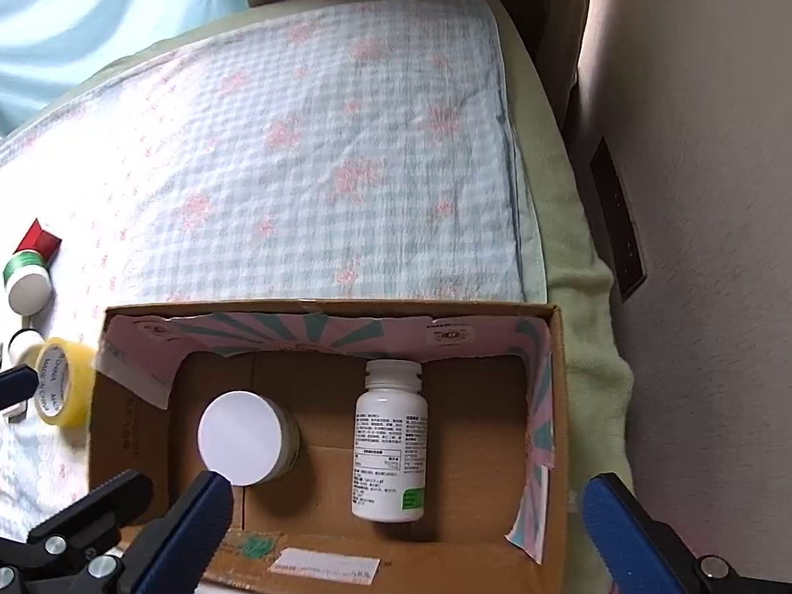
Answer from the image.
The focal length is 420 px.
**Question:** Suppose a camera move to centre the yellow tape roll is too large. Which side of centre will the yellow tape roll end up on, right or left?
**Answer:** right

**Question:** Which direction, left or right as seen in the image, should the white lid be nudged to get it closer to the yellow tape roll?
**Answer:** left

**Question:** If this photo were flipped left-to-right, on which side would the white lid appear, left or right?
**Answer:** right

